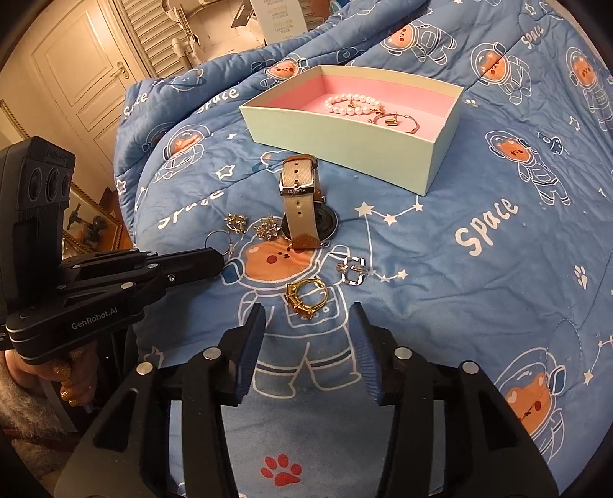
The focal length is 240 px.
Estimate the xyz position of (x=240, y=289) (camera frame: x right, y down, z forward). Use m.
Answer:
(-0.042, 0.027, 0.146)

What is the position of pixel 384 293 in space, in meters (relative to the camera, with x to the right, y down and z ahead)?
(0.045, 0.026, 0.128)

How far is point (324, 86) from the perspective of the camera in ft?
0.938

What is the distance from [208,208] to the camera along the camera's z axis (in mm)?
198

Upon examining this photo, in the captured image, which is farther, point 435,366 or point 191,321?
point 191,321

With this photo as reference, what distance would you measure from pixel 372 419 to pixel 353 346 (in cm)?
4.0

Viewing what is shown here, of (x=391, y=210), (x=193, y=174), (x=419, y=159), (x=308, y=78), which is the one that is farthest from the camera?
(x=308, y=78)

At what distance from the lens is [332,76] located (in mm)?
262

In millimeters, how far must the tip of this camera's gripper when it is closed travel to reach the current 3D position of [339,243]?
51

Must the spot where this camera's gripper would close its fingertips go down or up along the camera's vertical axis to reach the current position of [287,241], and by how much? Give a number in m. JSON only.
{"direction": "up", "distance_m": 0.040}

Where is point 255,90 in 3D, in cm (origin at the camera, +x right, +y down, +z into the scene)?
(-7.9, -24.2, 30.1)

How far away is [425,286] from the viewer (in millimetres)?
123

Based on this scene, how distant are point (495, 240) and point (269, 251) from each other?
0.525ft

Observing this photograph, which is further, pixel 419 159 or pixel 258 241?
pixel 258 241

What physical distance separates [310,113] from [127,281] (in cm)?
17.2

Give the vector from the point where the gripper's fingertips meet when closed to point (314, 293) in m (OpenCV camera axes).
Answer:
(0.004, -0.009, 0.008)

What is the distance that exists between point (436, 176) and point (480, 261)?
0.267 ft

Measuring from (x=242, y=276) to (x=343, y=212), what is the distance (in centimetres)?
8.4

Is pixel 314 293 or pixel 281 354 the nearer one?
pixel 281 354

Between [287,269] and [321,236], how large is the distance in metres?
0.032

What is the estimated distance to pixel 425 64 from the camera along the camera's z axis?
0.234 meters

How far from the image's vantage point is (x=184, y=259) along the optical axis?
132 mm

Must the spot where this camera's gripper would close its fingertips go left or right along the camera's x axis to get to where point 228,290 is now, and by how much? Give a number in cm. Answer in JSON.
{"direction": "left", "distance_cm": 5.2}

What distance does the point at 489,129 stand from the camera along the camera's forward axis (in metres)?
0.188

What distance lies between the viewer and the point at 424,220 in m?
0.147

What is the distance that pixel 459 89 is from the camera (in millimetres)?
169

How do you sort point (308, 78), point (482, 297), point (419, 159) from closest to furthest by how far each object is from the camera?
point (482, 297) → point (419, 159) → point (308, 78)
